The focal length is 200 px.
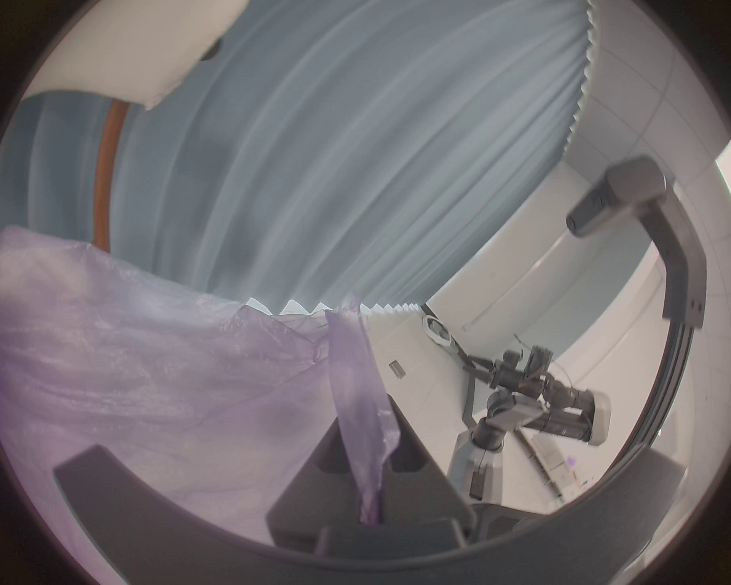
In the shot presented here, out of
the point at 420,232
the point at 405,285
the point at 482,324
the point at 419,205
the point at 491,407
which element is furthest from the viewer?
the point at 482,324

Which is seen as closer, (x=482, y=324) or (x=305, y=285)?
(x=305, y=285)

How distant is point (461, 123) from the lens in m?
0.545

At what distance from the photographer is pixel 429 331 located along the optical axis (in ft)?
6.329

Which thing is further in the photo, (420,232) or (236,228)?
(420,232)

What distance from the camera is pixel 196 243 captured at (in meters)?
0.353

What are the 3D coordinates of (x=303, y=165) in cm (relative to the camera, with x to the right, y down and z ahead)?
(-14.2, -29.3, 39.4)

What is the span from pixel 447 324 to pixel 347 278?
1829 millimetres

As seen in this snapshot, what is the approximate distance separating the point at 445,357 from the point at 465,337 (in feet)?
1.877

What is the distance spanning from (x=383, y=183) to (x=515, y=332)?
7.679 ft

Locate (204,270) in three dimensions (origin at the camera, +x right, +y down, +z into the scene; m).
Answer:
(-0.437, -0.060, 0.444)

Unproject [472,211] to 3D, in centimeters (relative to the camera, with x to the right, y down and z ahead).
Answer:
(71.9, -54.4, 116.7)

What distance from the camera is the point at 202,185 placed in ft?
0.984

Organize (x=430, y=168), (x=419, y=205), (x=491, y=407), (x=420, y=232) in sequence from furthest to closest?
(x=420, y=232)
(x=419, y=205)
(x=430, y=168)
(x=491, y=407)

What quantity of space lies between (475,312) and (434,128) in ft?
7.121

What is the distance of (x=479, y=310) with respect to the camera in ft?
7.072

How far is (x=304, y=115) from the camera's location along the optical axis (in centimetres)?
33.7

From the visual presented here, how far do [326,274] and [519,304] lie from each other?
221.8 centimetres

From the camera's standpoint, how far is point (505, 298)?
1.998 meters

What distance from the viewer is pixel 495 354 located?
6.810 ft

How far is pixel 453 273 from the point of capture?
2.145 m

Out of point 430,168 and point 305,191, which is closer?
point 305,191

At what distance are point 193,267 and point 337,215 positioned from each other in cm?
43.1
